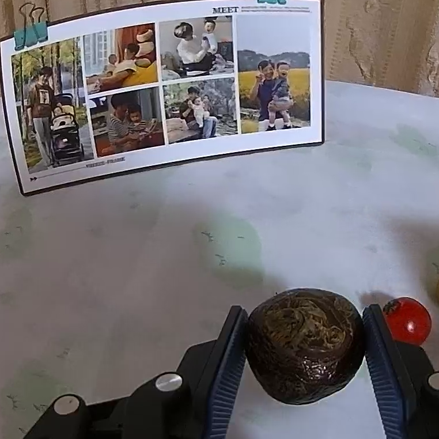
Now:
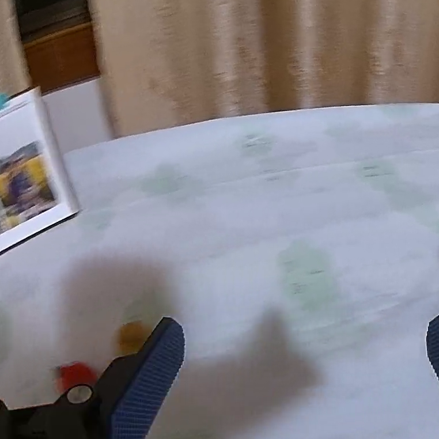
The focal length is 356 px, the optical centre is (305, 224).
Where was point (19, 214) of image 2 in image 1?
[260, 121]
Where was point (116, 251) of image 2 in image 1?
[393, 195]
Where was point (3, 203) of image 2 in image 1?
[242, 103]
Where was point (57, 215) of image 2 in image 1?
[303, 138]
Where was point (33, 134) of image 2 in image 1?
[307, 45]
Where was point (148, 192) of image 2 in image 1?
[404, 147]
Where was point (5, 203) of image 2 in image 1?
[245, 103]
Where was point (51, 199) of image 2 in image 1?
[303, 118]
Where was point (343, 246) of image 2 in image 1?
out of view
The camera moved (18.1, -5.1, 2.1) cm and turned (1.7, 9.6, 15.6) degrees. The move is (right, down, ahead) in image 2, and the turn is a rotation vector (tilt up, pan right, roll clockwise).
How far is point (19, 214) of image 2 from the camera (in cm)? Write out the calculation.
Match in image 1: (260, 121)
Lens distortion: too large to triangulate
Estimated depth ≈ 27.6 cm
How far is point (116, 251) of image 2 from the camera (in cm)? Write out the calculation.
Match in image 1: (393, 195)
Lens distortion: too large to triangulate
Estimated depth ≈ 27.9 cm
